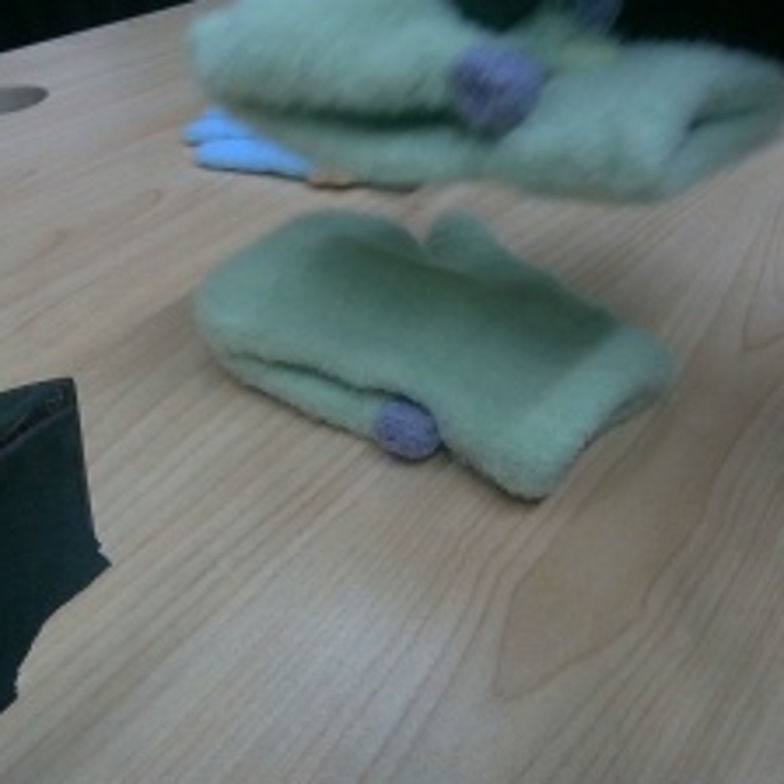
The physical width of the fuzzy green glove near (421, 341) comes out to 10 cm.
